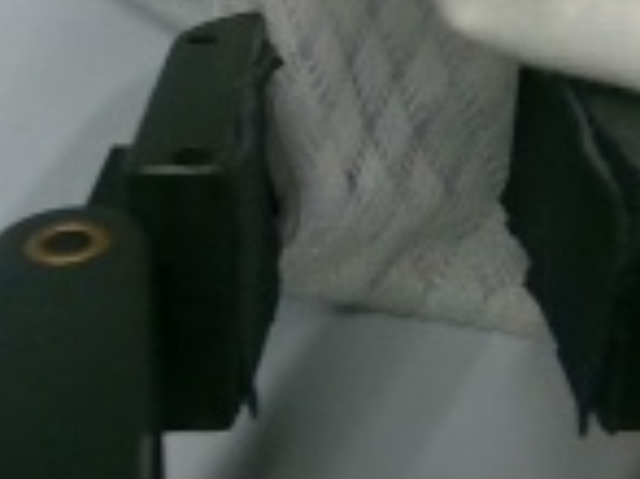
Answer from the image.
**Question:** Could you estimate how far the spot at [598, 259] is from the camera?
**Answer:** 0.082 m

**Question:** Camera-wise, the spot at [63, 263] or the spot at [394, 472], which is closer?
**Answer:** the spot at [63, 263]

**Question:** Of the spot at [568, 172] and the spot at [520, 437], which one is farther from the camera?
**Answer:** the spot at [520, 437]

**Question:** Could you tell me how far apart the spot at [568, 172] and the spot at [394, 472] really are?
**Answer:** 0.039 m

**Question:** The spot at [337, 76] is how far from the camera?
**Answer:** 0.100 m

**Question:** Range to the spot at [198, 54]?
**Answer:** 0.096 m

